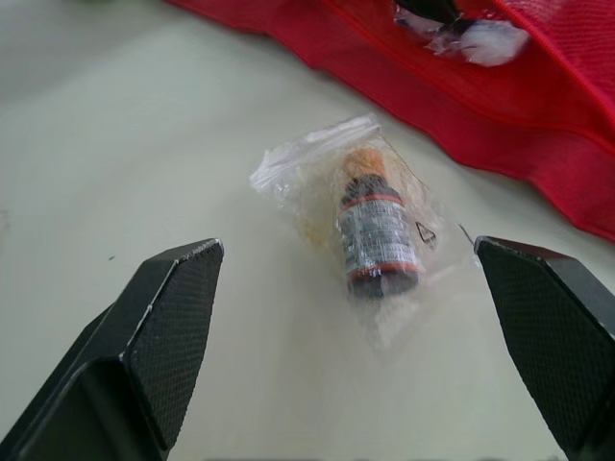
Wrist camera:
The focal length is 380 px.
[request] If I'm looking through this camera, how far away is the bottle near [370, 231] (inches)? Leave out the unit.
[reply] 5.9
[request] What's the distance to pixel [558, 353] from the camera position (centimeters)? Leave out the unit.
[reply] 6.8
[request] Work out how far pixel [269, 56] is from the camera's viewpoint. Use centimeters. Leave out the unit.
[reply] 21.8
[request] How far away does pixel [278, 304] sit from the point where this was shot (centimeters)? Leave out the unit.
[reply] 14.7
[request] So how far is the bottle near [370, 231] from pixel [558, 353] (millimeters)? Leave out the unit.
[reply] 87
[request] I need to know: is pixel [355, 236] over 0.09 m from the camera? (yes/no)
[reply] Yes
